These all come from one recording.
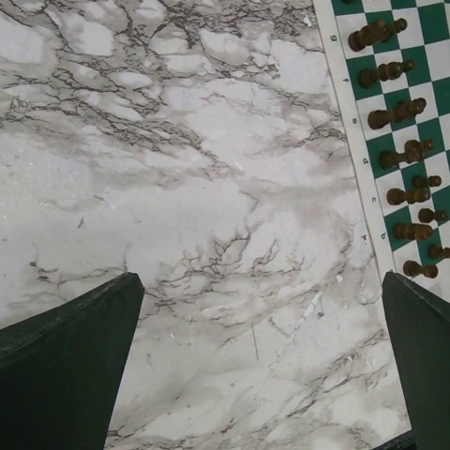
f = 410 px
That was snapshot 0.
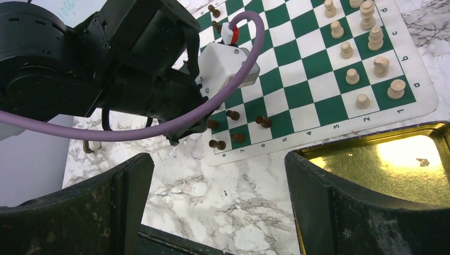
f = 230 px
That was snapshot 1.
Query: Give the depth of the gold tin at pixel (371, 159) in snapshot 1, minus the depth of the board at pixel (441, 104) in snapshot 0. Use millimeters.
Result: -145 mm
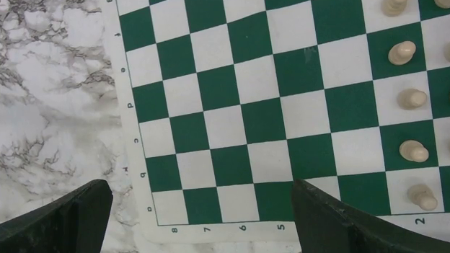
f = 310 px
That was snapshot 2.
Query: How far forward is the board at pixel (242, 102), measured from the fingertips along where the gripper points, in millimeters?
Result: 134 mm
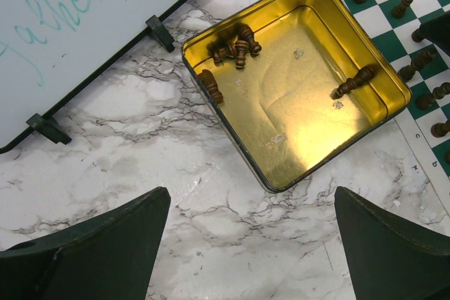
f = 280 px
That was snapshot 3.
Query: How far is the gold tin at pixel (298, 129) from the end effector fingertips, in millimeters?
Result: 176 mm
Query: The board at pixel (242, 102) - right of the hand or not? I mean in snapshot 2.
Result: yes
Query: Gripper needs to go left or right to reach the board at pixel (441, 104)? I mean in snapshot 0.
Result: right
